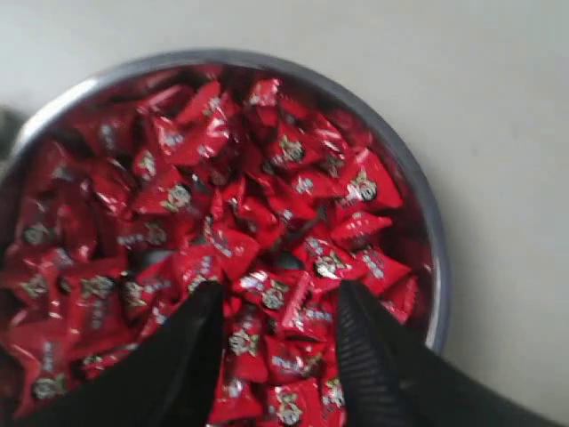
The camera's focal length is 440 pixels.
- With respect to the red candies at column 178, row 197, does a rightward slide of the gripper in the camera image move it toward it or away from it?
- Away from it
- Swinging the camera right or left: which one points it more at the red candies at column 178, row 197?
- Left
